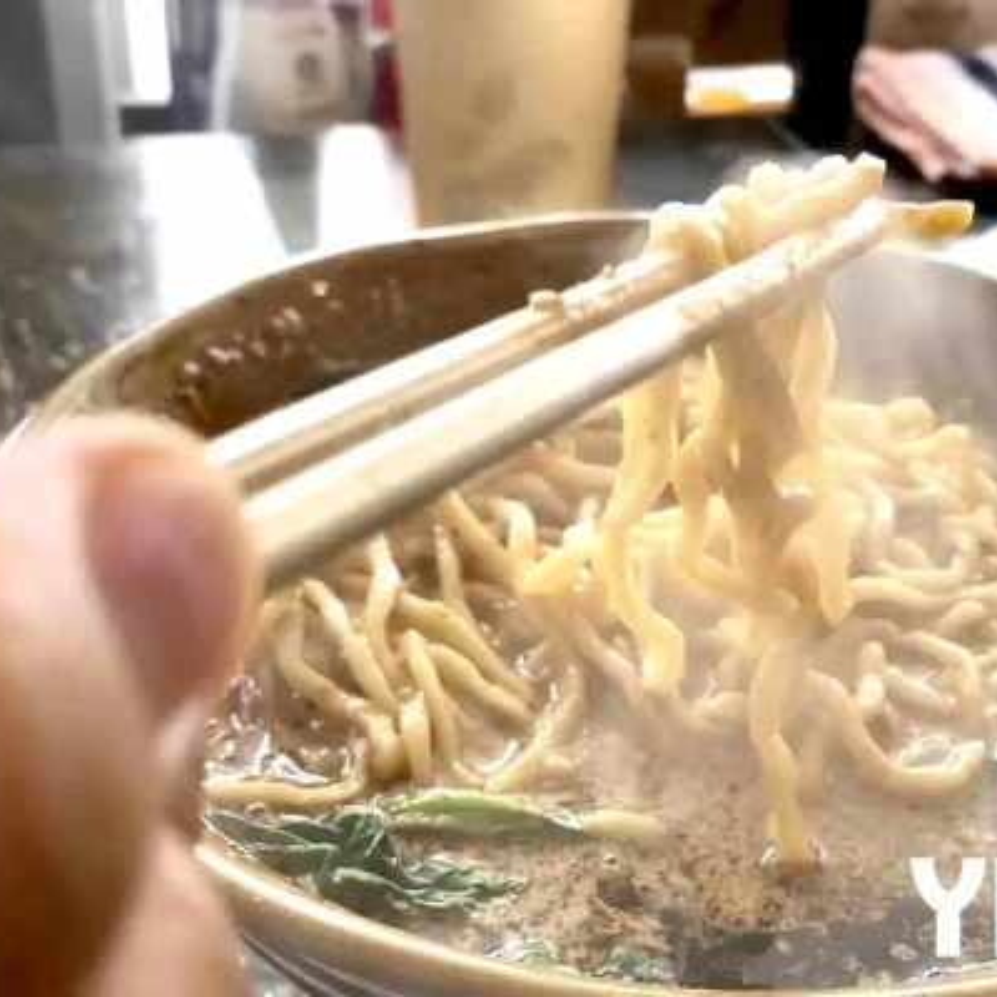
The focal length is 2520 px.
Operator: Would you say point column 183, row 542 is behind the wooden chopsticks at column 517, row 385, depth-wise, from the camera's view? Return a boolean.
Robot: False
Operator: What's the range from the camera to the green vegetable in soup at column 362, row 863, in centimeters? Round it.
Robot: 35 centimeters
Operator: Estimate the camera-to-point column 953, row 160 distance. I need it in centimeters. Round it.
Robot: 62 centimeters
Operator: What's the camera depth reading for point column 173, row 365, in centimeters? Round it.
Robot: 41 centimeters
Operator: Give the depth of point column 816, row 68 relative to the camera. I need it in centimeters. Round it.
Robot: 66 centimeters
